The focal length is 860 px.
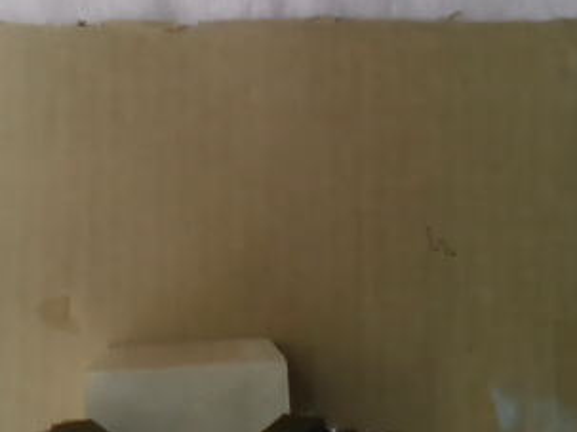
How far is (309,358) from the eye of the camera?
1.011 feet

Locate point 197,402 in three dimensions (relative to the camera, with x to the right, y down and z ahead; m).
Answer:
(-0.026, 0.053, 0.244)

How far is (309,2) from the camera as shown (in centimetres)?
31.8

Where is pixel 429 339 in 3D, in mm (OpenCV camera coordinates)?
(49, 44, 313)

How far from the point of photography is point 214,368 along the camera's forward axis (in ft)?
0.81

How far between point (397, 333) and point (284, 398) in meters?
0.08

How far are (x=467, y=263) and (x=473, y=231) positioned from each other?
0.01 m

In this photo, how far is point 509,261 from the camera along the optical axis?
0.32 metres

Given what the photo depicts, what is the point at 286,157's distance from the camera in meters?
0.31

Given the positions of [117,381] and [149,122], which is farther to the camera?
[149,122]

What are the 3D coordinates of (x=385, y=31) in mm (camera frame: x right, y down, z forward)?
(35, -68, 318)

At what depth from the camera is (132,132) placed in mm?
306

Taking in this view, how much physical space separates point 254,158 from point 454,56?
82mm

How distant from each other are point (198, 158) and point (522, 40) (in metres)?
0.13

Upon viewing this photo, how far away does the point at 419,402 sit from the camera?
312 mm

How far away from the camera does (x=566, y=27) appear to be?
326mm

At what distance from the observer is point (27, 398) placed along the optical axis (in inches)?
11.70

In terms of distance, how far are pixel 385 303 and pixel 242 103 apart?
0.288 feet

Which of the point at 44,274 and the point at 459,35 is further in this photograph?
the point at 459,35

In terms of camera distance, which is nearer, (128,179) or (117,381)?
(117,381)

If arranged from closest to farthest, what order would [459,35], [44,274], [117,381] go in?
[117,381], [44,274], [459,35]

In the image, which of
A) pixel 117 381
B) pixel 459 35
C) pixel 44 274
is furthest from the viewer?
pixel 459 35

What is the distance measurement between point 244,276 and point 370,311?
0.152 feet
